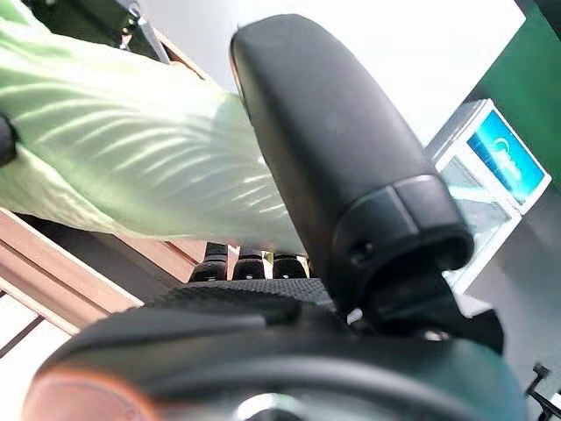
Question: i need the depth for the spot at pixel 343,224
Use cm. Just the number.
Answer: 5

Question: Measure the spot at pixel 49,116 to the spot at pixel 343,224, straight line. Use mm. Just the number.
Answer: 115

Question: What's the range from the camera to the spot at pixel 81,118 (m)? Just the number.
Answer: 0.10

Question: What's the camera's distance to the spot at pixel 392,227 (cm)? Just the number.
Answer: 5

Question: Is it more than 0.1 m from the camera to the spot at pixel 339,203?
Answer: Nope.

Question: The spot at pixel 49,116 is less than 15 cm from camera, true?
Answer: Yep.

